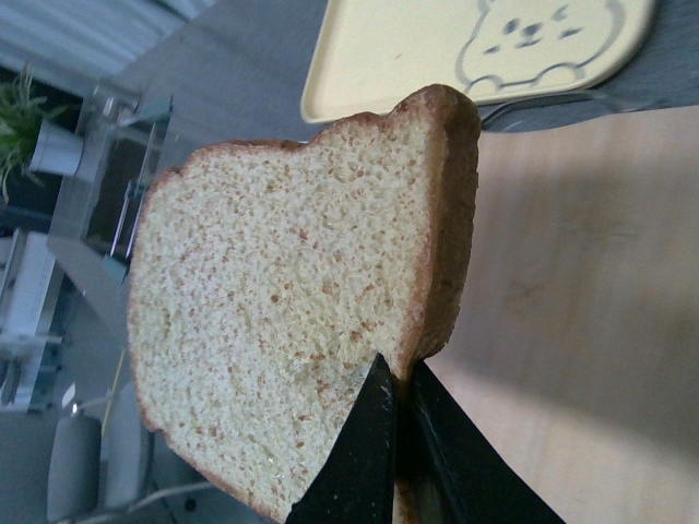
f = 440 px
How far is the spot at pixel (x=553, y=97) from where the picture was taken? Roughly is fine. 240 mm.
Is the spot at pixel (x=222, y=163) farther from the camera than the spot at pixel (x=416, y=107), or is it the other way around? The spot at pixel (x=222, y=163).
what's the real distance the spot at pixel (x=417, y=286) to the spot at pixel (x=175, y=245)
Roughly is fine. 105 mm.
